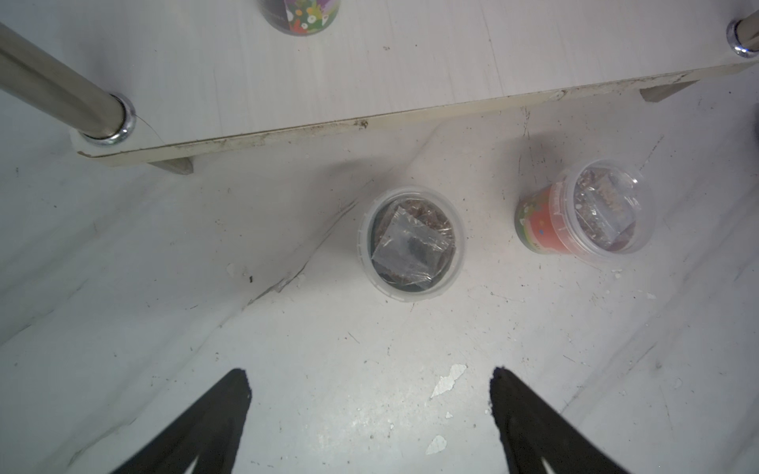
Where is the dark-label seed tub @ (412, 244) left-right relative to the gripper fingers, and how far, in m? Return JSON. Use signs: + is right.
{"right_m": 0.025}
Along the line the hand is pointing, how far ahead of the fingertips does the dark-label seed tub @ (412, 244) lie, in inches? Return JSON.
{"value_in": 3.4}
